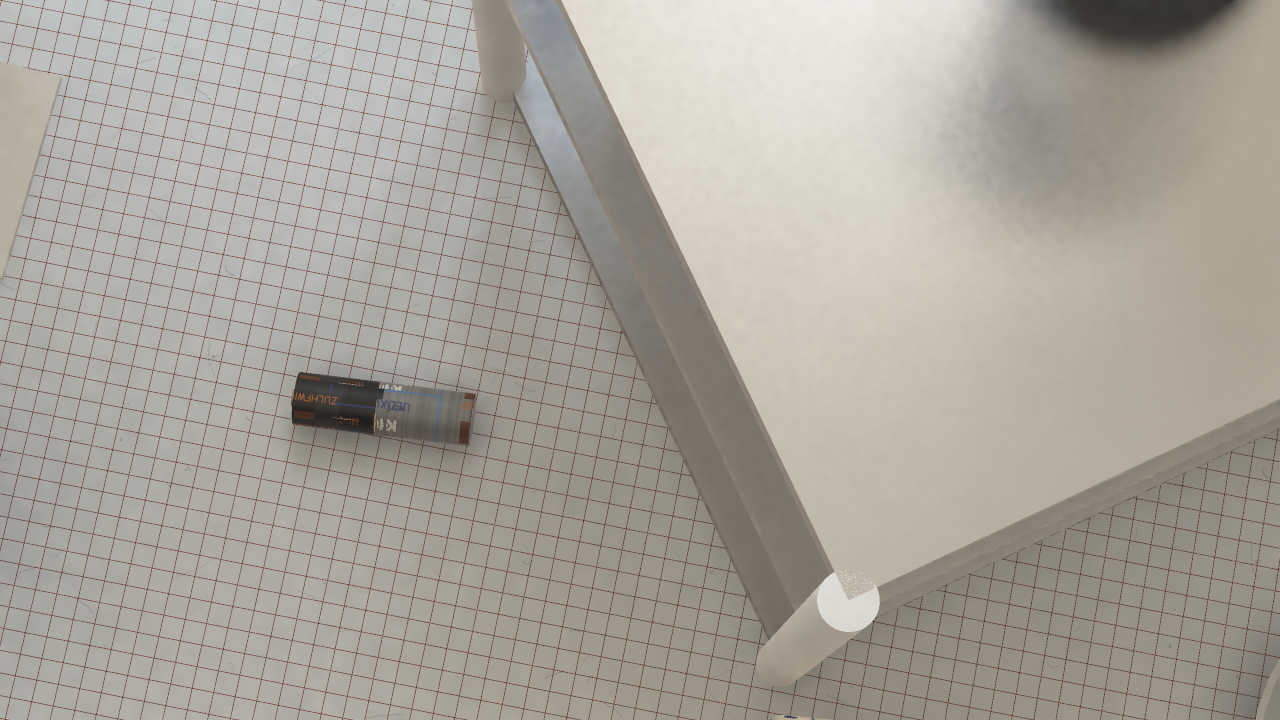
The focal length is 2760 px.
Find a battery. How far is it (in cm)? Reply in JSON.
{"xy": [383, 409], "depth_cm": 107.4}
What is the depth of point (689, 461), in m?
1.082
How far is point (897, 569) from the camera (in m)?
0.809
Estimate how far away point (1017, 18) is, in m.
0.840
